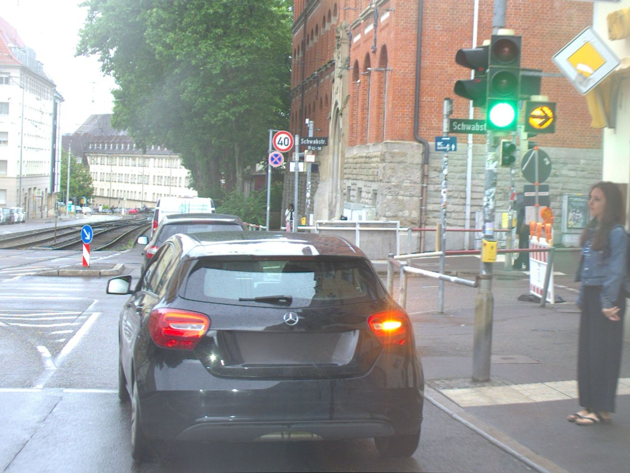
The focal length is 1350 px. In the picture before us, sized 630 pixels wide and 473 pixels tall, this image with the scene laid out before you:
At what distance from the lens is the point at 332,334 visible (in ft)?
24.6

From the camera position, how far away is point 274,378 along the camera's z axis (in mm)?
7523

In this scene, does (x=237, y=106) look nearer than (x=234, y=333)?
No

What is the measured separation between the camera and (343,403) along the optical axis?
757cm

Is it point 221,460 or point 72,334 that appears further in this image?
point 72,334

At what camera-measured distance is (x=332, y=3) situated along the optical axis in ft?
237

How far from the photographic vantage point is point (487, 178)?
37965 millimetres

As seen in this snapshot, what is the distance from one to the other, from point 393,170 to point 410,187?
82 centimetres

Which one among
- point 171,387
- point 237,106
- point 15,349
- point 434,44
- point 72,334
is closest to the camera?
point 171,387

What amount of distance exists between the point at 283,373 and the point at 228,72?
5291cm

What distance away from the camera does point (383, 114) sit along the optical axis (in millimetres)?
41778

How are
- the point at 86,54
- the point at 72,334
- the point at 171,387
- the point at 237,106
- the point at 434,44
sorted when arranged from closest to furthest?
the point at 171,387
the point at 72,334
the point at 434,44
the point at 237,106
the point at 86,54

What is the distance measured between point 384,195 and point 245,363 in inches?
1313

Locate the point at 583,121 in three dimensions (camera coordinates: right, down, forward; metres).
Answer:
(7.62, -3.23, 38.17)

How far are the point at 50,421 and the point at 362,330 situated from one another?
333 cm

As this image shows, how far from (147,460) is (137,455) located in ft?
0.25

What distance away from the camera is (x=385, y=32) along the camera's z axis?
42250 millimetres

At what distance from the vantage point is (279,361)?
24.7 feet

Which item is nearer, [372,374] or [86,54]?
[372,374]

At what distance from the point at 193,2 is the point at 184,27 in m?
1.23

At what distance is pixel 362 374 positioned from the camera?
759 cm

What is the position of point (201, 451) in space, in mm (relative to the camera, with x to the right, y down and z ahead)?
(-625, 1175, 7439)

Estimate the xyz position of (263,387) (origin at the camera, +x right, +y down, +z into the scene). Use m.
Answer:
(-0.29, 0.83, 7.50)
